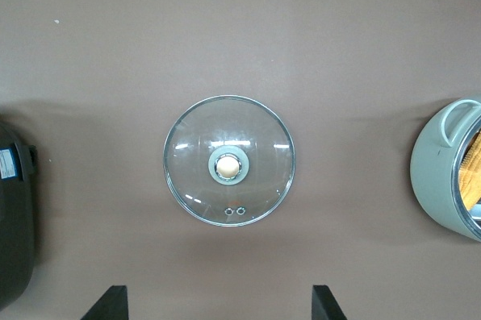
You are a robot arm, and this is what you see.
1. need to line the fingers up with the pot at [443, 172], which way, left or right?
Aligning the TCP with the pot at [443, 172] requires a shift to the right.
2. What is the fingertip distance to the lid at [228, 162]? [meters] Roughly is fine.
The gap between the jaw tips and the lid at [228, 162] is about 0.36 meters.
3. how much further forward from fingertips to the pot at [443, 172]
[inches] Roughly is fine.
The gripper's remaining advance to be level with the pot at [443, 172] is 12 inches.
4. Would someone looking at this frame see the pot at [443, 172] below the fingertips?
No.
